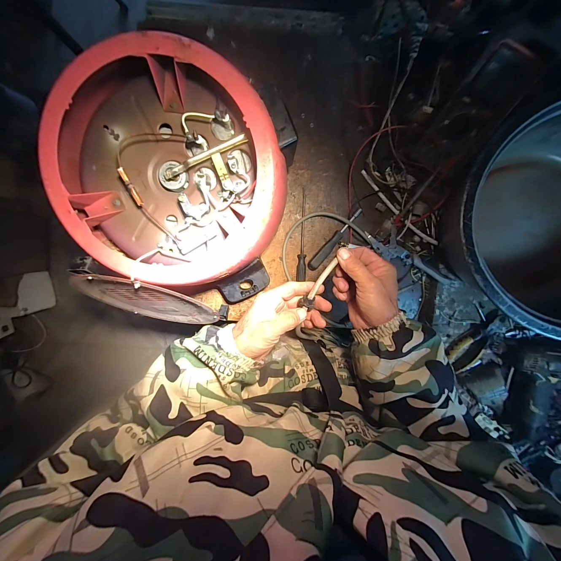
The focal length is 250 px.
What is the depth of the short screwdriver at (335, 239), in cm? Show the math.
Edge pixels: (361, 209), (308, 269)
True size parallel to the image plane ≈ 17.5 cm
Apparent size = √((361 - 308)² + (269 - 209)²) = 80 px
Depth = focal length · true size / apparent size = 250 · 17.5 / 80 = 54.7 cm
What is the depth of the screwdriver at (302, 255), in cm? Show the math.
Edge pixels: (302, 189), (302, 280)
True size parallel to the image plane ≈ 20.1 cm
Apparent size = 280 - 189 = 91 px
Depth = focal length · true size / apparent size = 250 · 20.1 / 91 = 55.2 cm
